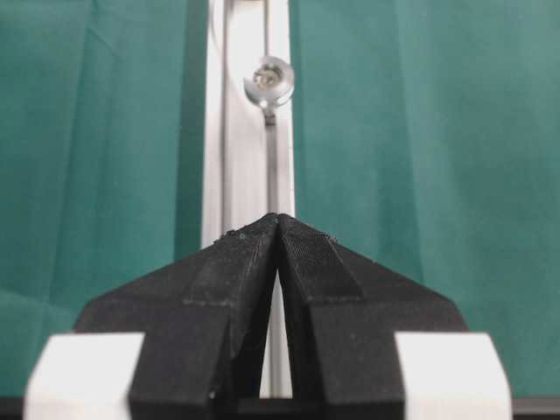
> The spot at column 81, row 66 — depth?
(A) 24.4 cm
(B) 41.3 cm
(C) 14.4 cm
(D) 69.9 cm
(B) 41.3 cm
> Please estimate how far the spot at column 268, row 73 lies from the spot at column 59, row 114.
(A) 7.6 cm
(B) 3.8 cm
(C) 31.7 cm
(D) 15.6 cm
(D) 15.6 cm
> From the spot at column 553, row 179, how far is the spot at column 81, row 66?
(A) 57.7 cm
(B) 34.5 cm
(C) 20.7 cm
(B) 34.5 cm
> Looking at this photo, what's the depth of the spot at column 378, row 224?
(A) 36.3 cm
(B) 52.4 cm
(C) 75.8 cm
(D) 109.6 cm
(A) 36.3 cm
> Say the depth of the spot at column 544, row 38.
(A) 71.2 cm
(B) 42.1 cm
(B) 42.1 cm
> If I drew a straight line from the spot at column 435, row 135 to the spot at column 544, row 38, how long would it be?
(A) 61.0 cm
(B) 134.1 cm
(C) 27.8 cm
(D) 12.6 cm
(D) 12.6 cm
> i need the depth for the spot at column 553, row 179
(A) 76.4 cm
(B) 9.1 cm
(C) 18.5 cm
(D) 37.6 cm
(D) 37.6 cm
